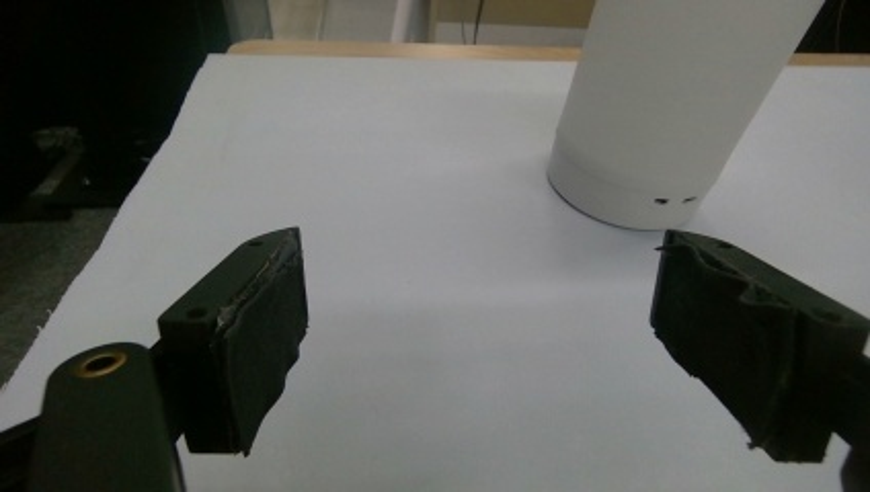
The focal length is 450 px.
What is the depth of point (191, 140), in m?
0.262
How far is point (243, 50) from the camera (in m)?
0.415
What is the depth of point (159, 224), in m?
0.209
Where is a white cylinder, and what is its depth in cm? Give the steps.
Position in the image: (674, 101)
Edges: (577, 70), (749, 122)
Size in pixels = sqrt((749 - 577)**2 + (122 - 70)**2) = 180 px
Real size ~ 7.9 cm
Distance = focal length * real size / size in pixels = 450 * 7.9 / 180 = 19.8 cm
